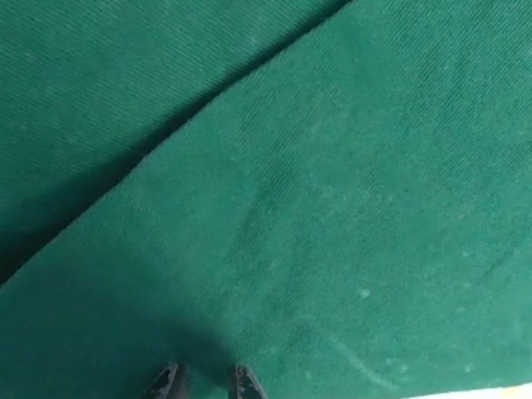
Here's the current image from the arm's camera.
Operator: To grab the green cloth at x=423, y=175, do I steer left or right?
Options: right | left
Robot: right
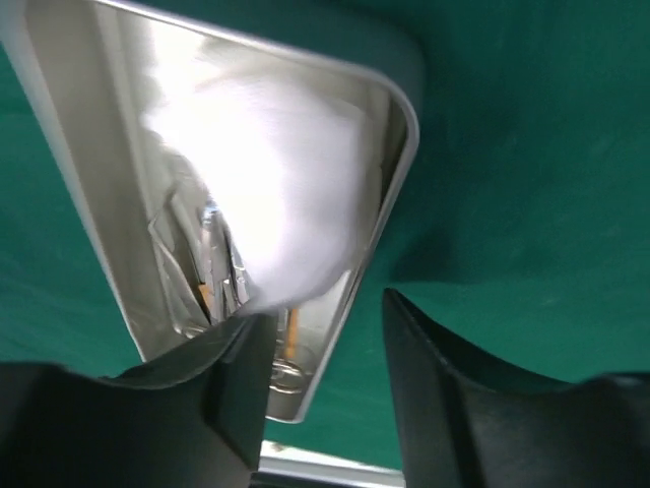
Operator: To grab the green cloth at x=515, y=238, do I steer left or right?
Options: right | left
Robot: right
